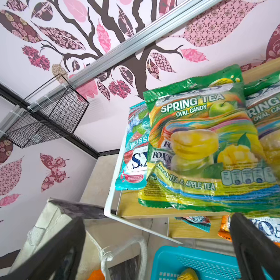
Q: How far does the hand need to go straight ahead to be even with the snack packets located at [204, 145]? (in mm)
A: 74 millimeters
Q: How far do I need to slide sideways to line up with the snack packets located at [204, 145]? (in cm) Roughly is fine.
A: Right 5 centimeters
